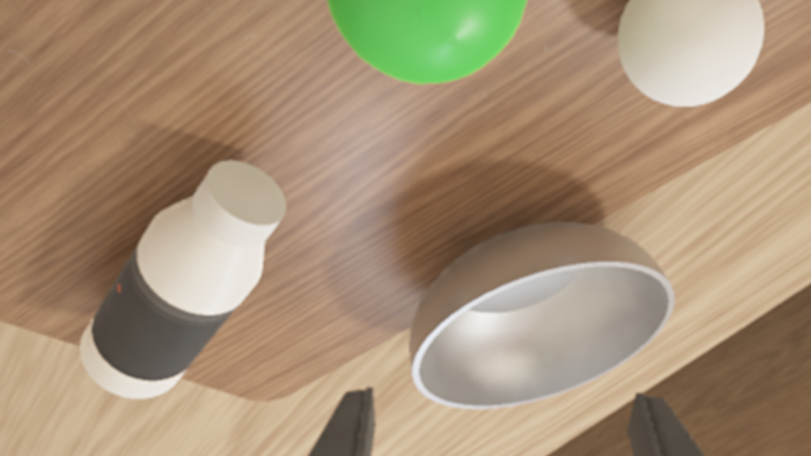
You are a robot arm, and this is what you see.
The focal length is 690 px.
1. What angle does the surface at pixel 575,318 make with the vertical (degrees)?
45
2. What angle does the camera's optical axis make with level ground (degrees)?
38
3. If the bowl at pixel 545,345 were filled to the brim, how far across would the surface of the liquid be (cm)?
12.8
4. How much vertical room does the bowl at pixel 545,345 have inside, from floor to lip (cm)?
4.4
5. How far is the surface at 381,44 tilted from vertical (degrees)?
52
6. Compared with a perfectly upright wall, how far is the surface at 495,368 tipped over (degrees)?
24
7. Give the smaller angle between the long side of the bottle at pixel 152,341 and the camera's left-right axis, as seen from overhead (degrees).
55
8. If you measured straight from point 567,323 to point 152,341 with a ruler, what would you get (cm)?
22.5
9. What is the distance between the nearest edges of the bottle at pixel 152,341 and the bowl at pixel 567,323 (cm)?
7.7
